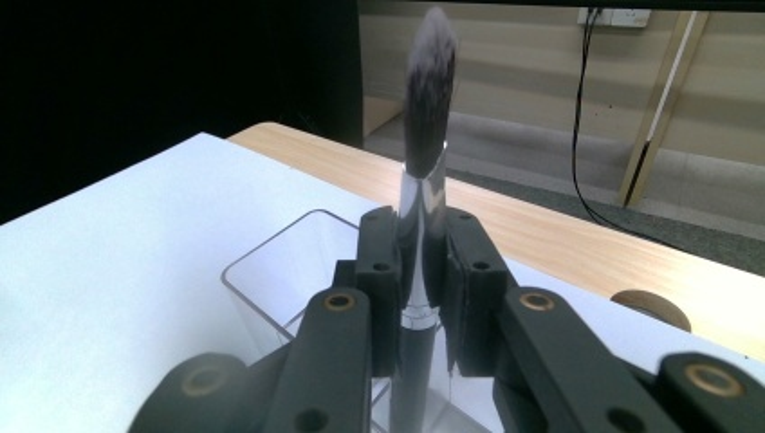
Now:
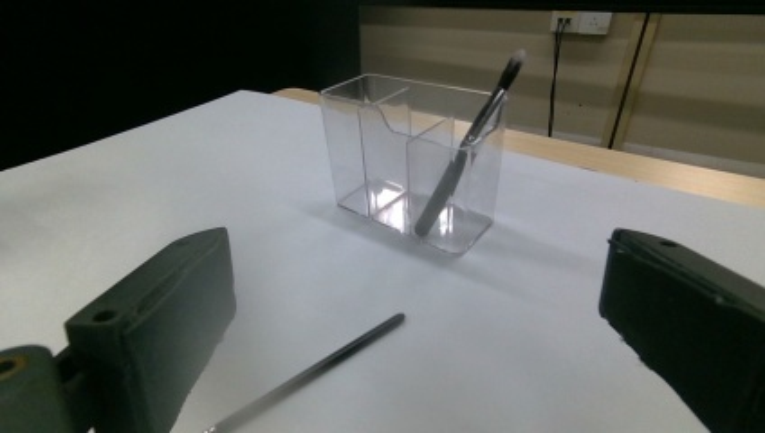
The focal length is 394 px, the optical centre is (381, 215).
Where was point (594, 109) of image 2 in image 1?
[627, 110]
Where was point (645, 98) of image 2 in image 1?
[687, 99]
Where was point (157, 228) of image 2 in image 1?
out of view
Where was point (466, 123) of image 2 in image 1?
hidden
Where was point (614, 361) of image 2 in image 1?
out of view
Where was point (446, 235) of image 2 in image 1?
out of view
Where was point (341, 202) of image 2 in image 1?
hidden
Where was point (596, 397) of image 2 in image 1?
out of view
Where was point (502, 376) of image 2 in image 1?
out of view
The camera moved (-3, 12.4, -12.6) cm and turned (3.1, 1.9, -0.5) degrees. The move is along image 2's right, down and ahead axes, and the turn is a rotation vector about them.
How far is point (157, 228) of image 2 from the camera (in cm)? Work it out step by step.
Match in image 1: out of view, so can't triangulate
Depth ≈ 33.7 cm
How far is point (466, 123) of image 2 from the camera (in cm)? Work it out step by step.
Match in image 1: hidden, so can't triangulate
Depth ≈ 28.7 cm
